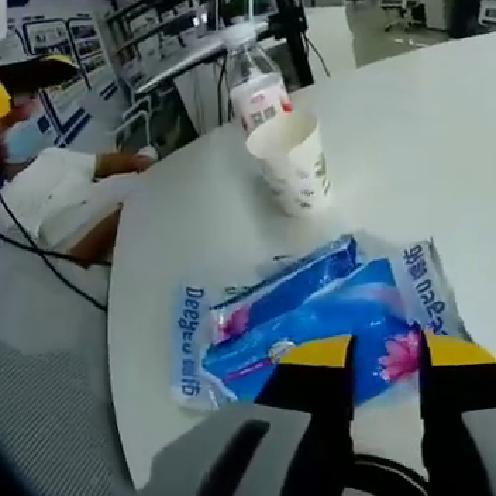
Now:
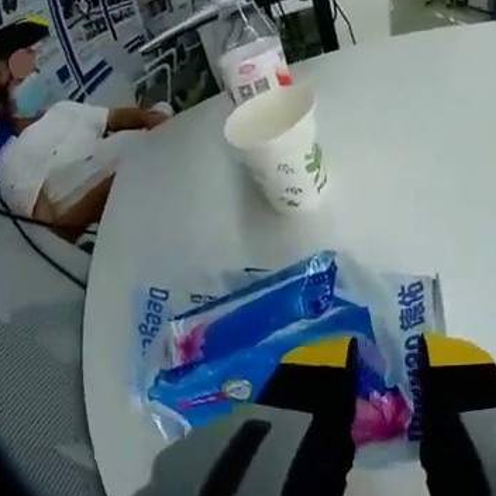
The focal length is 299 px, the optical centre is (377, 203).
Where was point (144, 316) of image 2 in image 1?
[182, 312]
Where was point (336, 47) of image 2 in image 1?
[311, 81]
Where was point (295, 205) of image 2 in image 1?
[307, 206]
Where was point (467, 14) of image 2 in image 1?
[426, 36]
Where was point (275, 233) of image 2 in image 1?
[290, 231]
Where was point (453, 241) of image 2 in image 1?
[439, 217]
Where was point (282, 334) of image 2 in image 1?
[320, 294]
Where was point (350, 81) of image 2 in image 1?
[332, 108]
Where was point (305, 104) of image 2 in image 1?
[311, 123]
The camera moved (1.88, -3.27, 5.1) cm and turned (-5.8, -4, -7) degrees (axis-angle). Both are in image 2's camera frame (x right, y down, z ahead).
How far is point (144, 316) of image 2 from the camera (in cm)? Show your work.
In image 1: (182, 312)
Lens distortion: too large to triangulate
Depth by eye: about 15.2 cm
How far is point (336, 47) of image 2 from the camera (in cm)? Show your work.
In image 1: (311, 81)
Lens distortion: too large to triangulate
Depth by eye: about 60.2 cm
